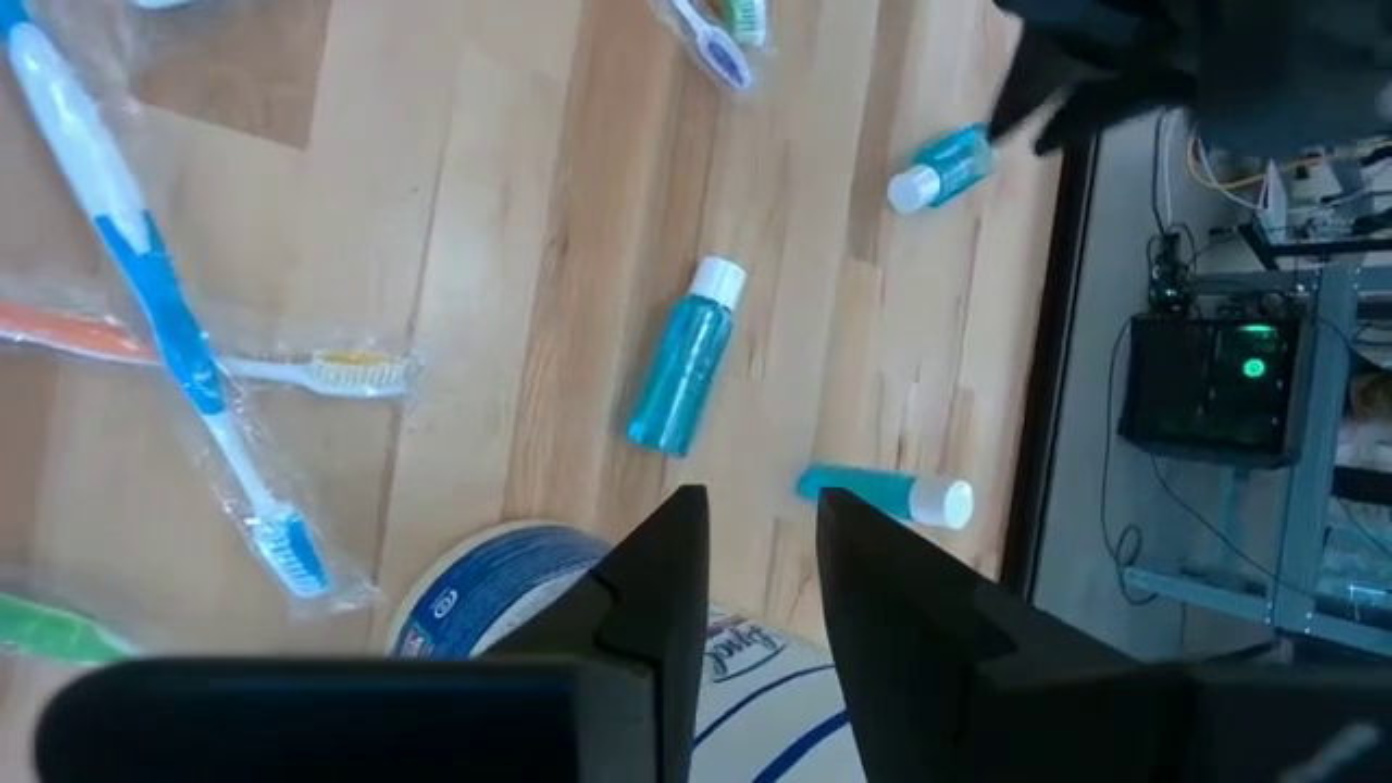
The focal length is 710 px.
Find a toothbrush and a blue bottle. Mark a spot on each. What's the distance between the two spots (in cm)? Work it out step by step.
Toothbrush: at (79, 138), depth ≈ 18.9 cm
Blue bottle: at (664, 423), depth ≈ 30.8 cm
Gap in the image plane ≈ 17.3 cm
Depth gap = 30.8 − 18.9 = 11.9 cm
Straight-line distance = √(gap in the image plane² + depth gap²) = √(17.3² + 11.9²) = 21.0 cm
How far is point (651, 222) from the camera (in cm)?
31.6
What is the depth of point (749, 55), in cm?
34.0
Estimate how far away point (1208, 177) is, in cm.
299.6
